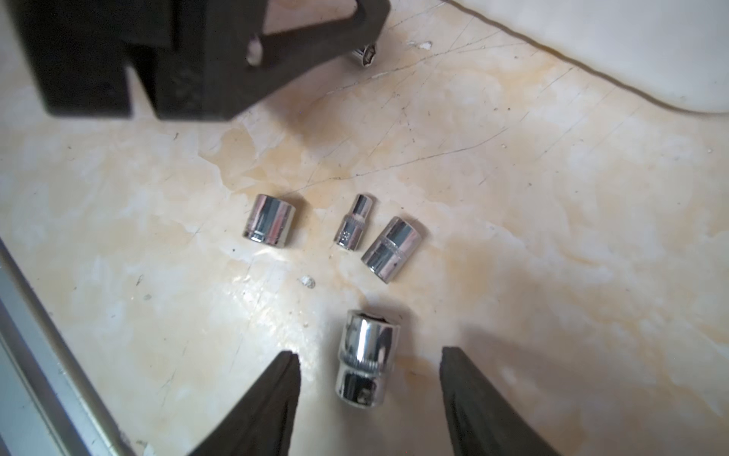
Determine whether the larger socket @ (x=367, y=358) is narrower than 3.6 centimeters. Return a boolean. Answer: true
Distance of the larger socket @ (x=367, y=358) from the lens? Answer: 10.0 centimeters
